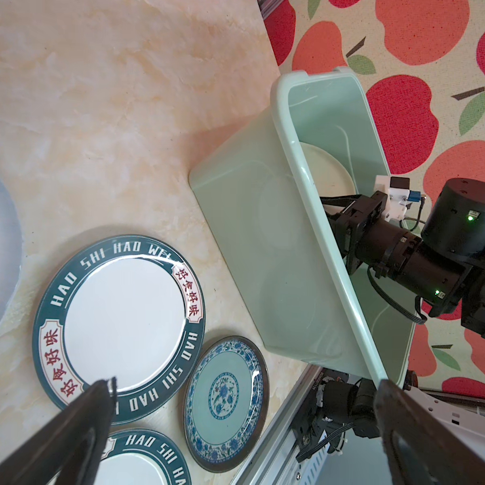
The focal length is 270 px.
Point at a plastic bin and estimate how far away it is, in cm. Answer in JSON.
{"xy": [323, 319], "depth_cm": 32.3}
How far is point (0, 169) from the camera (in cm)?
25.0
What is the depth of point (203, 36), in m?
0.466
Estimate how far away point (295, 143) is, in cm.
25.5
